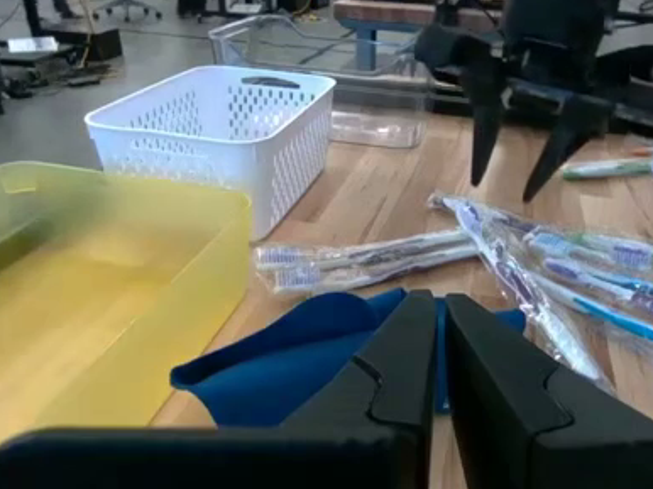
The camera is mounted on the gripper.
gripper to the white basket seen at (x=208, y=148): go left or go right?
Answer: Left
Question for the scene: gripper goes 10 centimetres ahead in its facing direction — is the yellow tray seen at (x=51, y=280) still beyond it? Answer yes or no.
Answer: Yes
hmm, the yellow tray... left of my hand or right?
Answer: Left
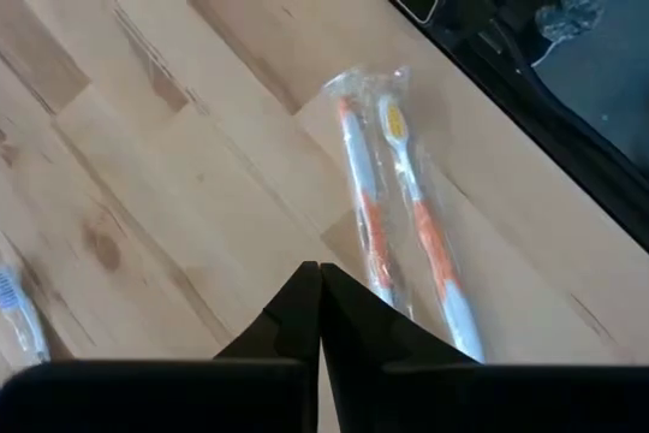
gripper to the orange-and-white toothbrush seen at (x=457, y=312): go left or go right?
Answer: Right
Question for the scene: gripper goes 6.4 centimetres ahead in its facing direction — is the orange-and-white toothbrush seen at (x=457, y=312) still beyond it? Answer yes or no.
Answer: Yes
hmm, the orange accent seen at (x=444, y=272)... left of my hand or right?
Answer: Right
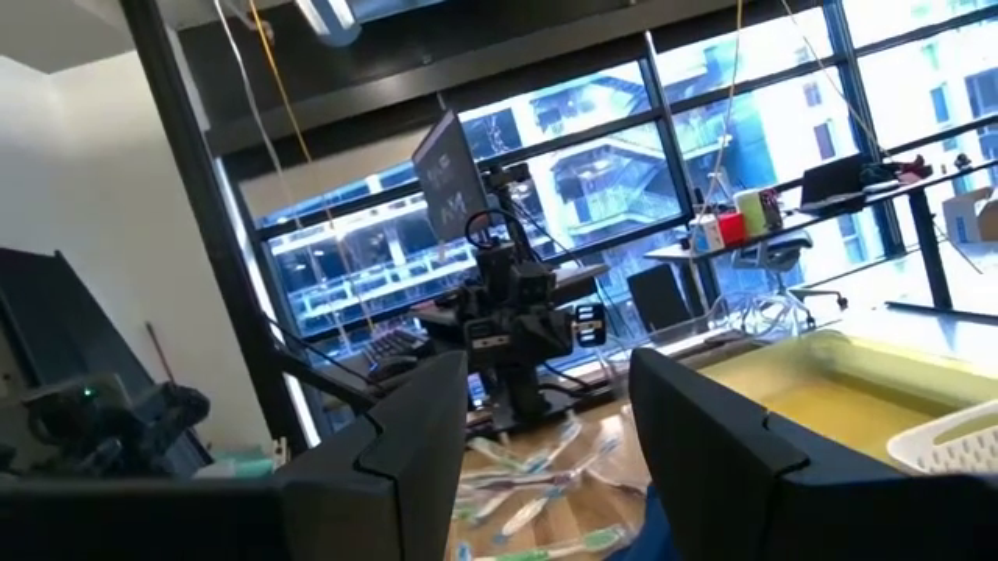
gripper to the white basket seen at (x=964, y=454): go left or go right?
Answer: Right
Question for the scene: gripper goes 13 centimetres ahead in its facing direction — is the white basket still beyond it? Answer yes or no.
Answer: Yes
